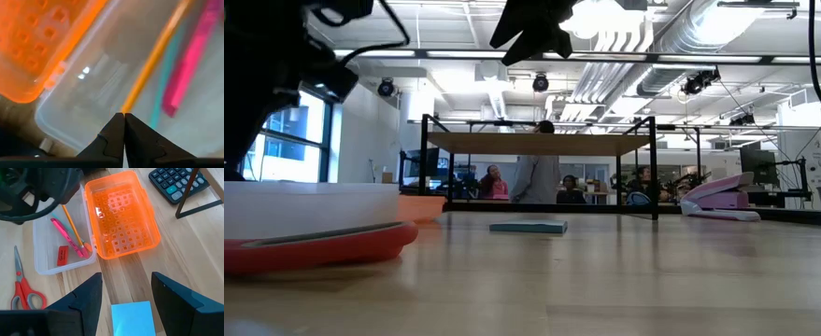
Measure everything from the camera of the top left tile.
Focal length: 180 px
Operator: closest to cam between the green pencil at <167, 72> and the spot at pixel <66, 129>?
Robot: the green pencil at <167, 72>
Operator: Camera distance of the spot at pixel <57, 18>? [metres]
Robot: about 0.150 m
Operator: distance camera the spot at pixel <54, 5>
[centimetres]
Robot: about 14.6 cm
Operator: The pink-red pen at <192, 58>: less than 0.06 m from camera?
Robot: no
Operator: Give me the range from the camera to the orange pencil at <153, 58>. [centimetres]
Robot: about 15.9 cm
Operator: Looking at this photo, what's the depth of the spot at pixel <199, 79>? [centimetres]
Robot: about 16.7 cm
